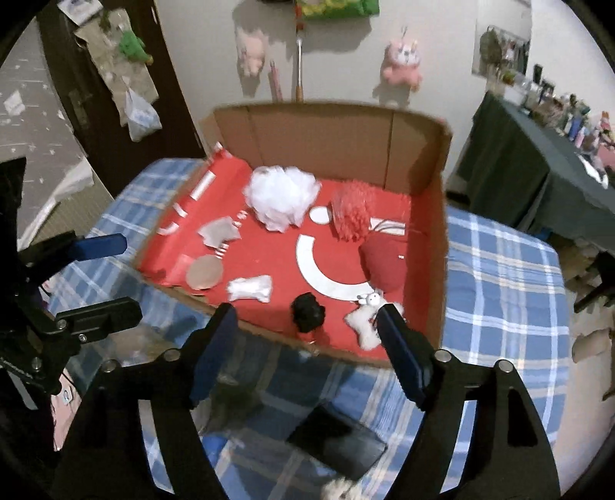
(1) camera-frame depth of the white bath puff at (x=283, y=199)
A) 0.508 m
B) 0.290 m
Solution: B
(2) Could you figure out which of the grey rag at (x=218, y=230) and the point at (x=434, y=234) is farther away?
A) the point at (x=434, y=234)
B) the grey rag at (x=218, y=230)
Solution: B
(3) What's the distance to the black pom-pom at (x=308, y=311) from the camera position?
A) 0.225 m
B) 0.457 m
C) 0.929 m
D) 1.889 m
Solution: A
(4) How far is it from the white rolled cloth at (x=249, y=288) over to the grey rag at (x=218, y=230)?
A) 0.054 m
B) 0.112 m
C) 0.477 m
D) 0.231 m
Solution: B
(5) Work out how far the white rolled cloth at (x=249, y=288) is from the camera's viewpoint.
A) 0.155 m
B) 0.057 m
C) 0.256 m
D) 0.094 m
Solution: C
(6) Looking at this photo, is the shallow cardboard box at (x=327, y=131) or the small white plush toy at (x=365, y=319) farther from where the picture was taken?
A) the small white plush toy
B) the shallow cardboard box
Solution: B
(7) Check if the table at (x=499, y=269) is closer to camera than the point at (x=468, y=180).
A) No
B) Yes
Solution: B
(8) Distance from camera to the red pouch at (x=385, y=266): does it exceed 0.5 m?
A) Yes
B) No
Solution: B
